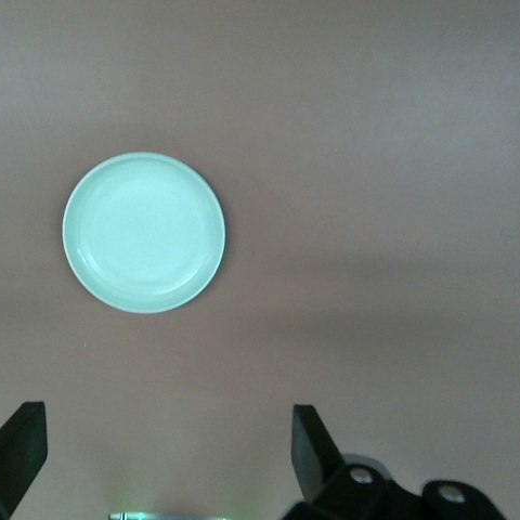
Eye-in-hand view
forward fingertip travel left to the blue plate at pixel x=144, y=222	37.8 centimeters
hand lateral shift for the blue plate at pixel x=144, y=222	left: 5.7 centimeters
